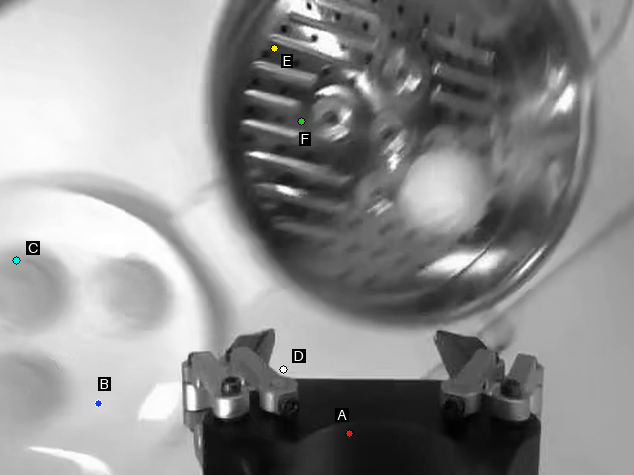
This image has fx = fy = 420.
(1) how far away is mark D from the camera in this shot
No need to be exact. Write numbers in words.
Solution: Fifty centimetres
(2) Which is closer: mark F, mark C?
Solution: Mark F
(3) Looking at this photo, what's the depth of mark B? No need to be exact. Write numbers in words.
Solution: Forty-six centimetres
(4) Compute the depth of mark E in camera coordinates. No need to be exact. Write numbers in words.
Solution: Thirty-four centimetres
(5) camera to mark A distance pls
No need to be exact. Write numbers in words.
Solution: Thirteen centimetres
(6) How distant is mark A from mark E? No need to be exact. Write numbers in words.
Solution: Thirty-one centimetres
